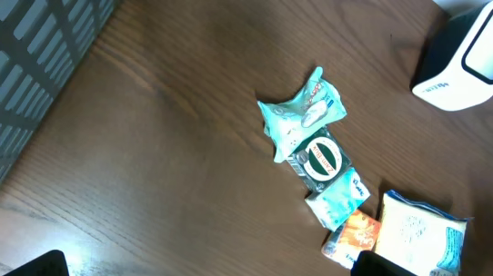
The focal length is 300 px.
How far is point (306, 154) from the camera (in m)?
0.37
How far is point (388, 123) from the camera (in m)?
0.43
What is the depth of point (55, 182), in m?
0.32
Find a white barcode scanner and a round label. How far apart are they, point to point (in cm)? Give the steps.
White barcode scanner: at (455, 84), depth ≈ 39.2 cm
Round label: at (326, 159), depth ≈ 37.6 cm
Difference across the image ≈ 20.7 cm
Depth difference = 39.2 − 37.6 = 1.6 cm
Total distance = √(difference across the image² + depth difference²) = √(20.7² + 1.6²) = 20.8 cm
